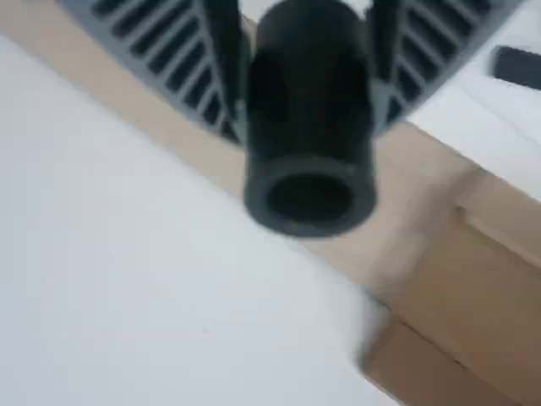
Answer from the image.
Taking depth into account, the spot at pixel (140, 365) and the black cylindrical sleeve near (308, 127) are 37.1 cm apart.
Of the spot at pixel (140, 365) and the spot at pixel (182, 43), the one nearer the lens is the spot at pixel (182, 43).
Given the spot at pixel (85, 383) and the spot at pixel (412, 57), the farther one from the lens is the spot at pixel (85, 383).
